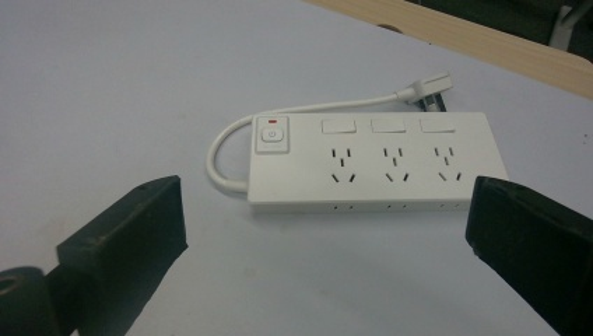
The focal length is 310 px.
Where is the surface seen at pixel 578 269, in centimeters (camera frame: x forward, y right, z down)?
(6.3, 5.9, 2.1)

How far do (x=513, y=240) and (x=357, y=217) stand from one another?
0.587 feet

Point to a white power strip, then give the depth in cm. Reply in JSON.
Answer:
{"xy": [378, 161], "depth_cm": 25.1}

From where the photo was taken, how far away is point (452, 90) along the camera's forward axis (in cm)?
31.6

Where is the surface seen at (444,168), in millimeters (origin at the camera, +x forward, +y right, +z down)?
(249, 122, 1)

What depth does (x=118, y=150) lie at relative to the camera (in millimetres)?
284

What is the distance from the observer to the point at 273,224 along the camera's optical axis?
25.2cm

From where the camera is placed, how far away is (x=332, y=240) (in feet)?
0.807

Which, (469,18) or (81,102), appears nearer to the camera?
(81,102)

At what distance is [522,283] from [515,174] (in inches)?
9.63

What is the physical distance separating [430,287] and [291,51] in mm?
272

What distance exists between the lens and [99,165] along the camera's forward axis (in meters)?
0.276

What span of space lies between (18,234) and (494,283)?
14.95 inches

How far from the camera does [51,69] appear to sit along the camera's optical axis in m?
0.330

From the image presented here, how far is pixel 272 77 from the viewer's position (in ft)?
1.069

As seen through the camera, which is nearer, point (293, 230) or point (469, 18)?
point (293, 230)

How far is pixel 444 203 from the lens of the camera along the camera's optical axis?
244 millimetres

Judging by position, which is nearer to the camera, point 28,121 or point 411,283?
point 411,283
